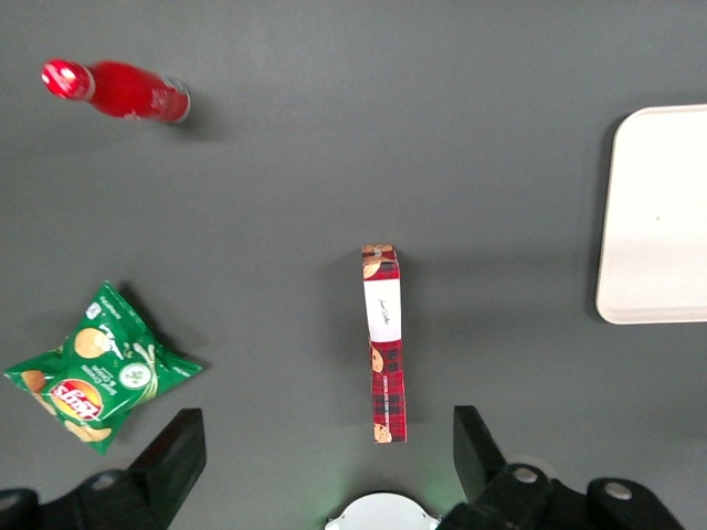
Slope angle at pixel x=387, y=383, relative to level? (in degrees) 4
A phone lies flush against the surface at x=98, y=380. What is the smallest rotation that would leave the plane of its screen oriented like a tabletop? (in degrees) 11
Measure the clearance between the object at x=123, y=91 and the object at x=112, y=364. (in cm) 22.1
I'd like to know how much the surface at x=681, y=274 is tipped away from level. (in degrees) 0
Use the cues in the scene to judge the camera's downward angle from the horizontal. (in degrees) 73
